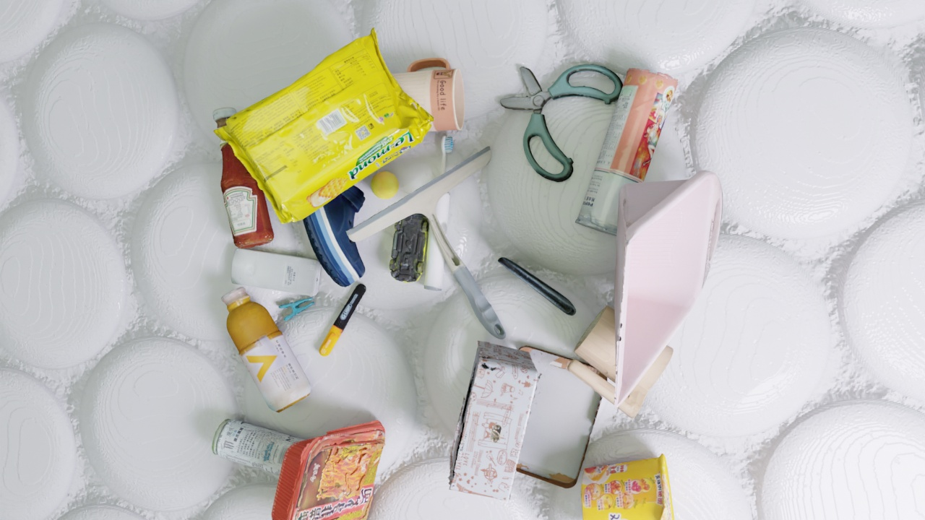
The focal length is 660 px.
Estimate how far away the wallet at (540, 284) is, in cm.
89.4
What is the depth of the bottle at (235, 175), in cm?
97.6
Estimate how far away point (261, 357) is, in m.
0.940
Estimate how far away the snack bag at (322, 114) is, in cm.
85.2
